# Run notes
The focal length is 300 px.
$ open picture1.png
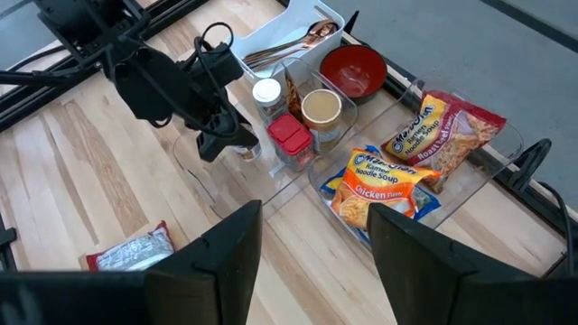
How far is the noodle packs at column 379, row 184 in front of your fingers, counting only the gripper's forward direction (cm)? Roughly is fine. 26
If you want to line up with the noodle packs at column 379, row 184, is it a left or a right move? right
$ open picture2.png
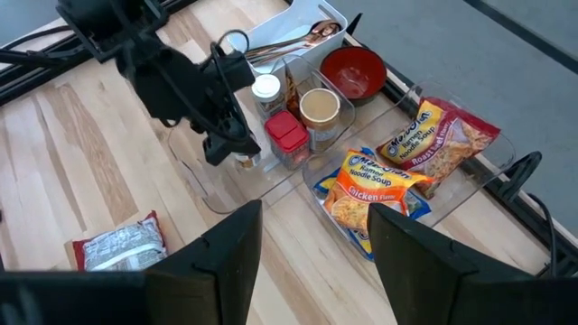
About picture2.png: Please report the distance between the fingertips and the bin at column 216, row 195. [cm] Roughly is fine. 43
